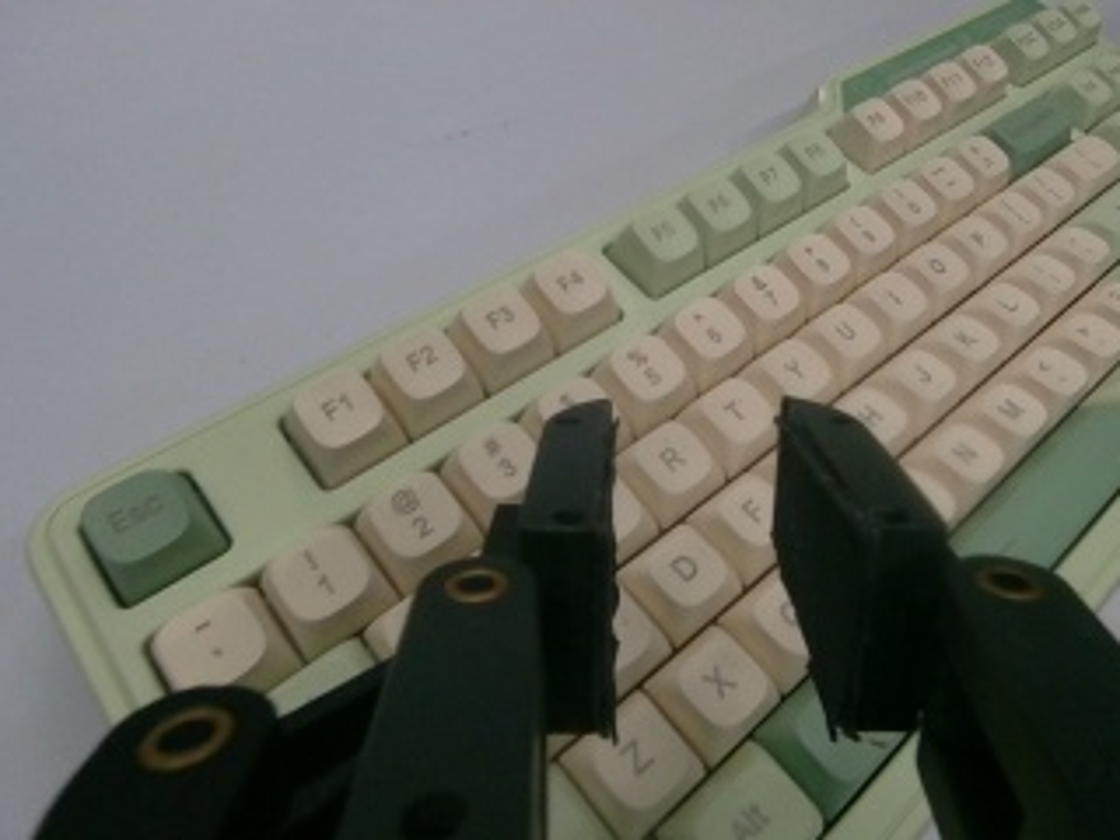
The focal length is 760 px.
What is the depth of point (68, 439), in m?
0.180
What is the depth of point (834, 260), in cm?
18.8
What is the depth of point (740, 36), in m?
0.315
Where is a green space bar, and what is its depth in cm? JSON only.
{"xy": [1034, 516], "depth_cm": 15.6}
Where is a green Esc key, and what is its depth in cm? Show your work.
Pixel: (148, 526)
Edges: (120, 480), (178, 576)
Apparent size = sqrt((178 - 120)^2 + (576 - 480)^2) = 112 px
Actual size ≈ 1.9 cm
Depth = focal length * actual size / apparent size = 760 * 1.9 / 112 = 12.9 cm
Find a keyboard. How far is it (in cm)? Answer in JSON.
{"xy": [1020, 257], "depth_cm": 20.9}
